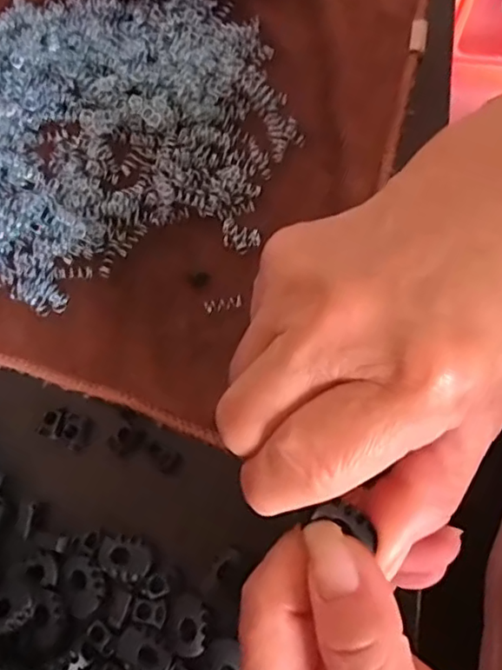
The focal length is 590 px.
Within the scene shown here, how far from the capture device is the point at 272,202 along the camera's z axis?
287 millimetres

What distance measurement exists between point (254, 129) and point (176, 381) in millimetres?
136

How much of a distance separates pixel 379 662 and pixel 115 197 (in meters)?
0.228

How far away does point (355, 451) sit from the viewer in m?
0.152

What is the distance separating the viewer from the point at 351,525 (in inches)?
6.92

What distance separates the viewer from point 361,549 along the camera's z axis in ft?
0.559

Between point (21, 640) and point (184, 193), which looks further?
point (184, 193)

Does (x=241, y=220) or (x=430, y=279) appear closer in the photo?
(x=430, y=279)

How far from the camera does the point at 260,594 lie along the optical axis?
0.174 m

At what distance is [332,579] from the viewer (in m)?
0.166

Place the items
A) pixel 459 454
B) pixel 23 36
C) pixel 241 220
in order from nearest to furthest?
pixel 459 454 → pixel 241 220 → pixel 23 36

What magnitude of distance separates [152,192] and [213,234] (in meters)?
0.039

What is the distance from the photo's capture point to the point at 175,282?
28.0 centimetres

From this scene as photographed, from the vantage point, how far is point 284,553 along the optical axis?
7.08 inches

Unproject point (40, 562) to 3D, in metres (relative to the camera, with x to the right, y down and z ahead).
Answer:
(-0.085, 0.092, 0.238)

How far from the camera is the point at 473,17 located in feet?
4.043

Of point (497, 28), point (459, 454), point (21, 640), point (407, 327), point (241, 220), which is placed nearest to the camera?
point (407, 327)

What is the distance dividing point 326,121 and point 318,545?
215 mm

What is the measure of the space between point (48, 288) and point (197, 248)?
0.246 feet

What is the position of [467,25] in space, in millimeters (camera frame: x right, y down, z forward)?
(459, -656, 1232)

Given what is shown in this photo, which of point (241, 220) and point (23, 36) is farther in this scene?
point (23, 36)

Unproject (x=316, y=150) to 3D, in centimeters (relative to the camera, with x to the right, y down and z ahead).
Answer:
(3.3, -9.4, 29.5)

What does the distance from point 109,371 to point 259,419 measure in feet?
0.406
